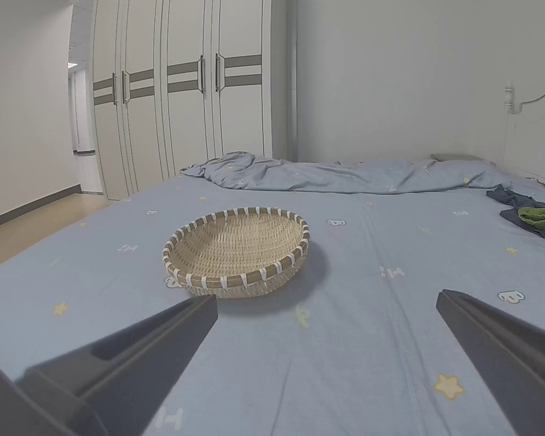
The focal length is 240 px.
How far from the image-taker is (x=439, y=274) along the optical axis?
1.288ft

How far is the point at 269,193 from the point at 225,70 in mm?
932

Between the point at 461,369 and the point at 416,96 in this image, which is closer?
the point at 461,369

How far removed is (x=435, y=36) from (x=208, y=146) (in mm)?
1909

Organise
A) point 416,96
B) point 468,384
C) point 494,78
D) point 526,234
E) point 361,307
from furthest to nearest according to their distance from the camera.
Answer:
point 416,96
point 494,78
point 526,234
point 361,307
point 468,384

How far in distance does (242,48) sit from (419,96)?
135.6cm

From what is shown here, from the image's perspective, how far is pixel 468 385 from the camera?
7.80 inches

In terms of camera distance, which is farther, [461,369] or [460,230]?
[460,230]

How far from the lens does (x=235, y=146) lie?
4.940ft

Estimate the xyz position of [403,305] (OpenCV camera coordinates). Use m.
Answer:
(0.201, 0.148, 0.345)

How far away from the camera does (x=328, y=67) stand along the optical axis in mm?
1592

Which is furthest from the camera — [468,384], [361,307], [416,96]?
[416,96]

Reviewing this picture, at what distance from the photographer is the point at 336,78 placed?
63.44 inches

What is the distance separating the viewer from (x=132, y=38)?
4.498 feet

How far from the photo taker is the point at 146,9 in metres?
1.265

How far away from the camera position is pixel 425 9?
3.905 feet

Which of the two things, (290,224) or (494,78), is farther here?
(494,78)

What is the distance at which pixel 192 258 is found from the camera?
49.1 cm

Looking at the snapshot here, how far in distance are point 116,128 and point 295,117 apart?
4.583 ft

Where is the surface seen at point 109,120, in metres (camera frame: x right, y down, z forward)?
(-1.289, -0.684, 1.646)

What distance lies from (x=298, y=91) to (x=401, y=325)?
1.814 meters

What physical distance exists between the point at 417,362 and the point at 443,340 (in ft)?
0.182

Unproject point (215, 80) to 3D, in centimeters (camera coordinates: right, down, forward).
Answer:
(-38.3, -82.9, 136.4)
